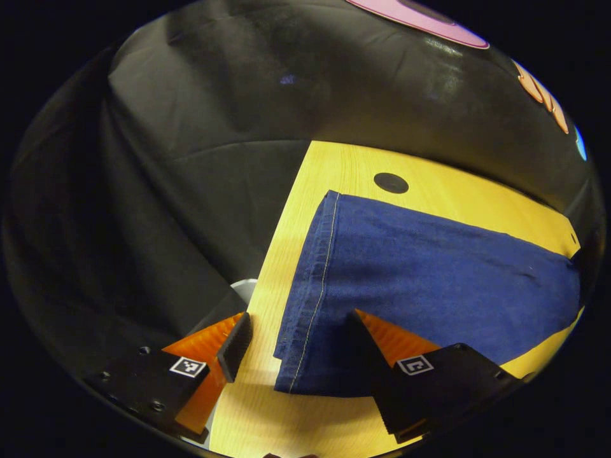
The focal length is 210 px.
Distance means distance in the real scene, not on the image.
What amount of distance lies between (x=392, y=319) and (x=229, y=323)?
0.391 ft

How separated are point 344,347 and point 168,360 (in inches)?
4.28

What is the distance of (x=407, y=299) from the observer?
0.464ft

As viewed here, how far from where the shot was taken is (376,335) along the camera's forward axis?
9.8 cm

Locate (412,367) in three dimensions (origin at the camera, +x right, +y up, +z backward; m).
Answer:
(0.045, -0.065, -0.057)

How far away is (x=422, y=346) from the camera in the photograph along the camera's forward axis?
0.075m

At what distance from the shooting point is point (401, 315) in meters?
0.134

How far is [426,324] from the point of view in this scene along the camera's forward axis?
0.413 feet

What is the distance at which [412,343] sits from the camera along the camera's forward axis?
81 mm

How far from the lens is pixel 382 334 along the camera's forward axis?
3.87 inches

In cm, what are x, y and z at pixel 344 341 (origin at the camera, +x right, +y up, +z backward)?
(2.7, -8.8, -11.9)

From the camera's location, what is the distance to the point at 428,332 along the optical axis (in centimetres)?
12.1
